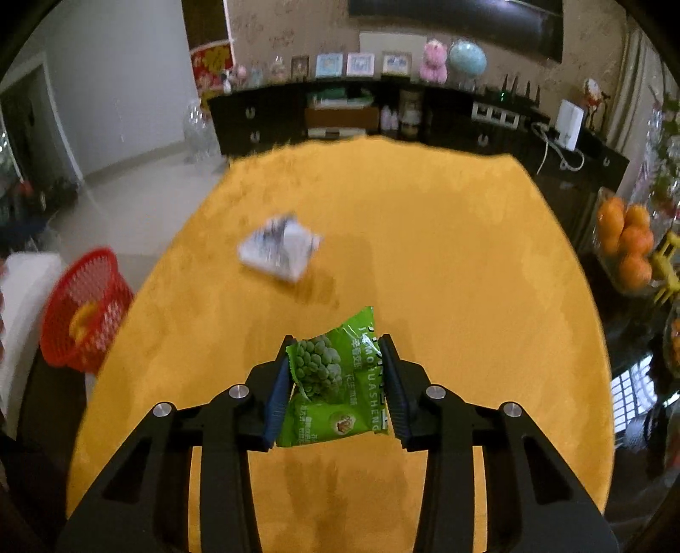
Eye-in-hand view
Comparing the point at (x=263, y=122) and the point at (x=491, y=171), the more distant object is the point at (x=263, y=122).
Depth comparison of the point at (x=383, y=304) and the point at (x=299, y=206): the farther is the point at (x=299, y=206).
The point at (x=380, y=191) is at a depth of 33.4 cm.
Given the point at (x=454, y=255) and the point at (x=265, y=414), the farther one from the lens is the point at (x=454, y=255).
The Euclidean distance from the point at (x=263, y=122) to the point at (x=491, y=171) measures 111.2 cm.
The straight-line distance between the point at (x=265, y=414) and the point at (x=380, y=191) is 31.7 cm.
